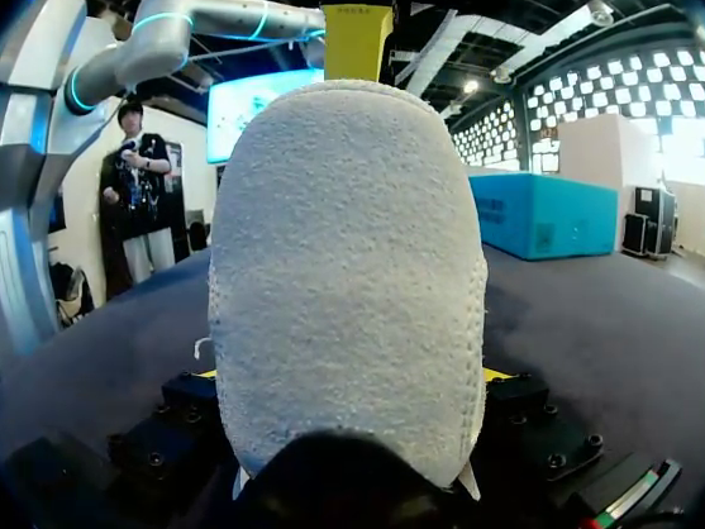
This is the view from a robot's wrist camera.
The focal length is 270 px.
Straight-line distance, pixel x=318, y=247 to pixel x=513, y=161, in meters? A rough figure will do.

roughly 6.60 m

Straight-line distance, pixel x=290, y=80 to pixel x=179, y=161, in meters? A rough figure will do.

roughly 2.03 m

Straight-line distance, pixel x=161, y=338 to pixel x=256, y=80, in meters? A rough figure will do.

roughly 1.98 m

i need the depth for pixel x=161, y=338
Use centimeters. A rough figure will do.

roughly 19 cm

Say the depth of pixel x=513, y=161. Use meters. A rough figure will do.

roughly 4.98 m

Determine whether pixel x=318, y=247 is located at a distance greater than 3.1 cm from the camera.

yes

